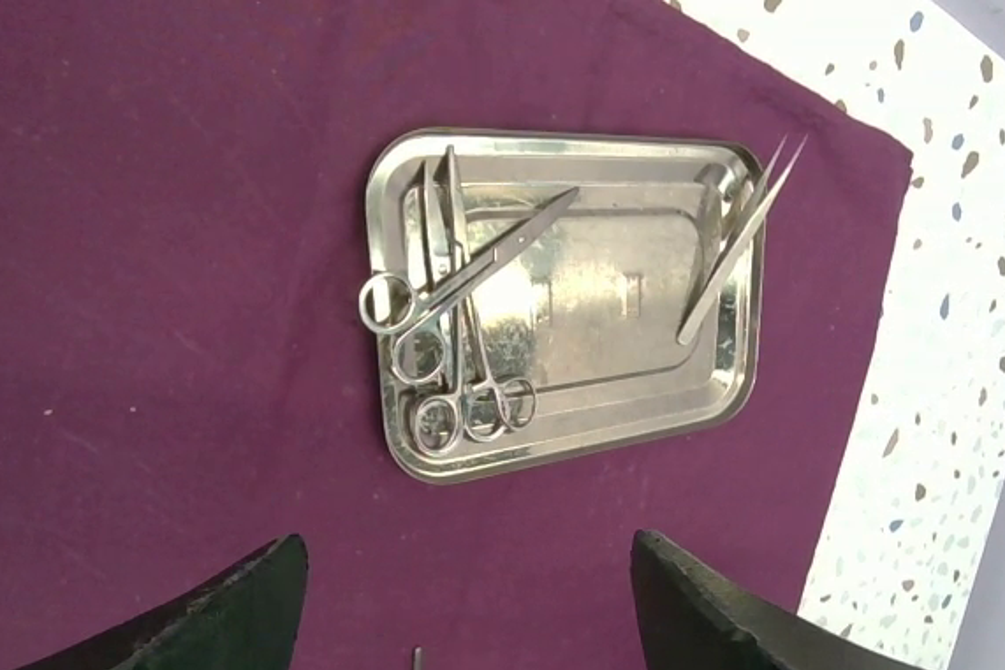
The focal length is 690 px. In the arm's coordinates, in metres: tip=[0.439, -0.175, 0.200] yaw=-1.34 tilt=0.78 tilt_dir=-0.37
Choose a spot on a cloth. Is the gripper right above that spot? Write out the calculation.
Cloth: at (157, 382)
Going straight down, the gripper lands at: (284, 402)
Error right in the image ~ -0.050 m
Error up in the image ~ 0.012 m
Image right, in the arm's axes = (cos(yaw), sin(yaw)) = (cos(-1.34), sin(-1.34)) = (0.229, -0.973)
Image up, in the arm's axes = (-sin(yaw), cos(yaw)) = (0.973, 0.229)
Move = error right * image right + error up * image up = -0.050 * (0.229, -0.973) + 0.012 * (0.973, 0.229) = (0.000, 0.051) m
New position = tip + move = (0.439, -0.175) + (0.000, 0.051) = (0.439, -0.124) m
Distance to move = sqrt(0.000**2 + 0.051**2) = 0.051 m
Lined up (within 0.02 m)? 0.051 >= 0.02, so no
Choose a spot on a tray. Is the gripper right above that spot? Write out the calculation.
Tray: at (579, 317)
Going straight down, the gripper lands at: (284, 402)
Error right in the image ~ 0.158 m
Error up in the image ~ 0.033 m
Image right, in the arm's axes = (cos(yaw), sin(yaw)) = (cos(-1.34), sin(-1.34)) = (0.229, -0.973)
Image up, in the arm's axes = (-sin(yaw), cos(yaw)) = (0.973, 0.229)
Move = error right * image right + error up * image up = 0.158 * (0.229, -0.973) + 0.033 * (0.973, 0.229) = (0.068, -0.146) m
New position = tip + move = (0.439, -0.175) + (0.068, -0.146) = (0.507, -0.321) m
Distance to move = sqrt(0.068**2 + (-0.146)**2) = 0.161 m
Lined up (within 0.02 m)? 0.161 >= 0.02, so no
